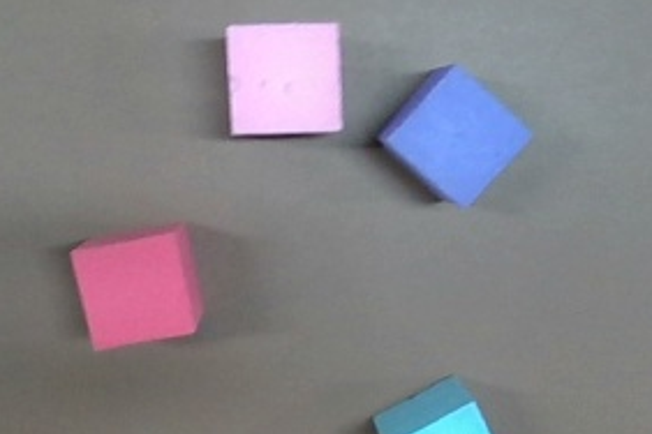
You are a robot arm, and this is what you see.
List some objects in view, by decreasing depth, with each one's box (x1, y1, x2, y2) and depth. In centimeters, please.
1. blue cube: [379, 65, 532, 208]; 50.6 cm
2. light pink cube: [72, 224, 203, 351]; 50.5 cm
3. light pink cube: [227, 23, 342, 136]; 49.6 cm

